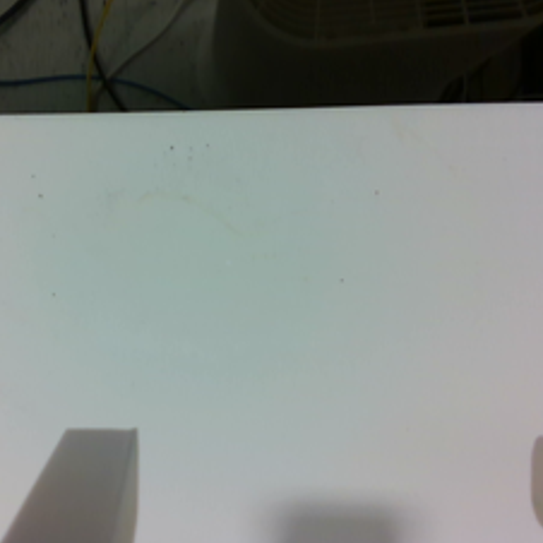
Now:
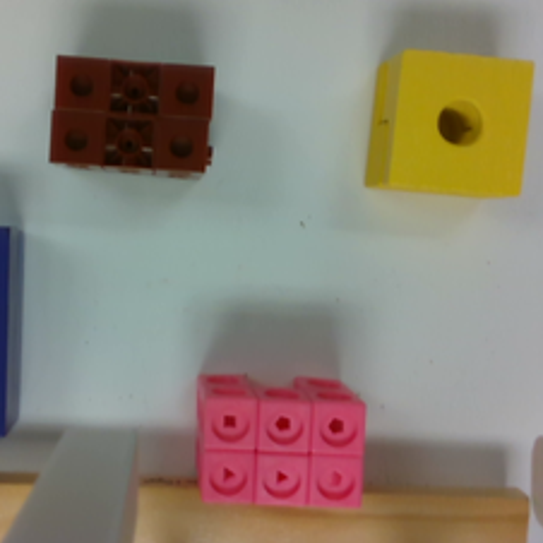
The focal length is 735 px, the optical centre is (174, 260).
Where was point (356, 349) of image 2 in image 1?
out of view
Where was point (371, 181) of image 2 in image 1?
out of view
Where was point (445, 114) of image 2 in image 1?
out of view
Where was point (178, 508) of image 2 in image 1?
out of view
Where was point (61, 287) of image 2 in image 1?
out of view
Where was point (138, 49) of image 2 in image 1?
out of view
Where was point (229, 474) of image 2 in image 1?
out of view
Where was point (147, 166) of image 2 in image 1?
out of view
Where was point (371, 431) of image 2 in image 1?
out of view
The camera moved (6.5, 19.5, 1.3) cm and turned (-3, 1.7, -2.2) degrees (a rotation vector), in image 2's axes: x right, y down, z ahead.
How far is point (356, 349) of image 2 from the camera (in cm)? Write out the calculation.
Same point in image 1: out of view, so can't triangulate
Depth ~ 30.8 cm
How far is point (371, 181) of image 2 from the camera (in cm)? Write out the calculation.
Same point in image 1: out of view, so can't triangulate
Depth ~ 29.6 cm
